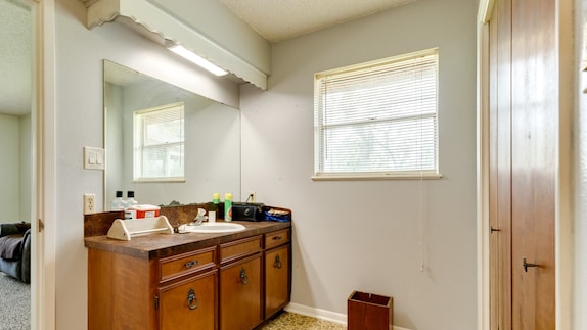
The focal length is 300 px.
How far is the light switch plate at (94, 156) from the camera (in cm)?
179.2
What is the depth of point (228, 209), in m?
2.777
